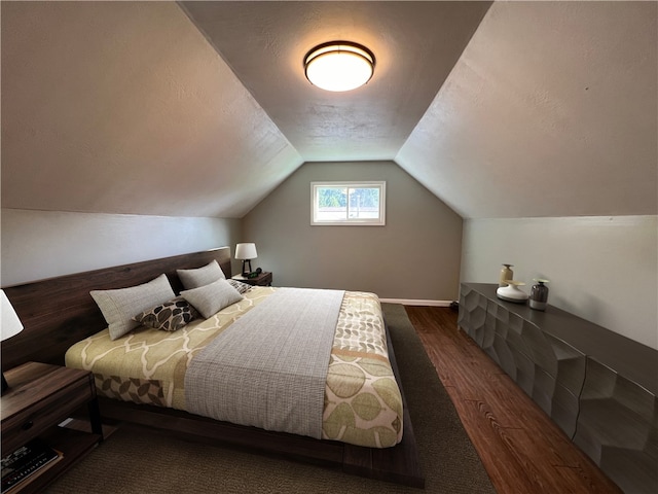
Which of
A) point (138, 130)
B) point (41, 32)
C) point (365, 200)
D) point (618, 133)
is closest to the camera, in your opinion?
point (41, 32)

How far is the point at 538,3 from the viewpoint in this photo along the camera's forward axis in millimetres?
963

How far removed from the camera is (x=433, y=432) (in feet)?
5.25

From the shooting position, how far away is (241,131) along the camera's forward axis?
2152mm

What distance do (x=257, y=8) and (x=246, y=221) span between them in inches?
137

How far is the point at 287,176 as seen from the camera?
13.4 feet

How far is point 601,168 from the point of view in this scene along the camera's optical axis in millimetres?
1371

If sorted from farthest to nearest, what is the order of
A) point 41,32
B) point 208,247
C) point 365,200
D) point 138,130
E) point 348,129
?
point 365,200
point 208,247
point 348,129
point 138,130
point 41,32

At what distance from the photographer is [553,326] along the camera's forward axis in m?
1.68

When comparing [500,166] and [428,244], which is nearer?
[500,166]

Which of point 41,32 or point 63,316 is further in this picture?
point 63,316

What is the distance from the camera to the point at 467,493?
1242 mm

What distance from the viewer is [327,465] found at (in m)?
1.29

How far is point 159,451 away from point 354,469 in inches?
46.8

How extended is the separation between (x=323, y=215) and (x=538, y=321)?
3183 millimetres

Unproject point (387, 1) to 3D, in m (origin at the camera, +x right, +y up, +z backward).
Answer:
(0.27, 1.15, -1.10)

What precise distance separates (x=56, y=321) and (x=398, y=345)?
2932 mm

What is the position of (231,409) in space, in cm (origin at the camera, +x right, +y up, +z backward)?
(-56, -94, -136)

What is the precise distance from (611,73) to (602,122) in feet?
0.86

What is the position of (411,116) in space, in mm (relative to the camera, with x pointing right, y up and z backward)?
(792, 1245, -2242)

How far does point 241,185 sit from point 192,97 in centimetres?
158

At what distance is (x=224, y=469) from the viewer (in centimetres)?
133

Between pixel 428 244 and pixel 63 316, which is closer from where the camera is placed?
pixel 63 316
